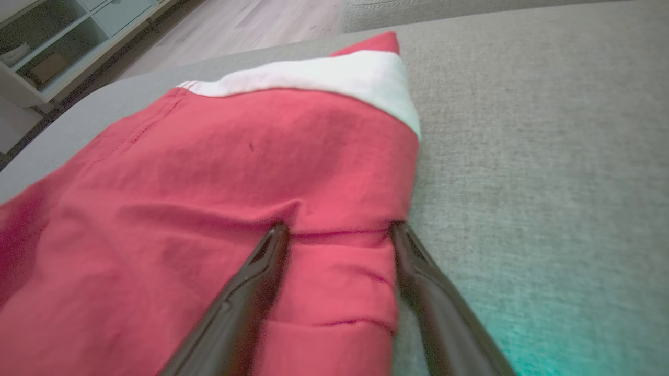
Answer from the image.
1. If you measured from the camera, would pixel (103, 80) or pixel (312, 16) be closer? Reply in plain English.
That would be pixel (312, 16).
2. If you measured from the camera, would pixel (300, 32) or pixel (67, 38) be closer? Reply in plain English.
That would be pixel (300, 32).
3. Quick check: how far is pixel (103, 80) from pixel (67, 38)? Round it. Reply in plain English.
Estimated: 0.3 m.
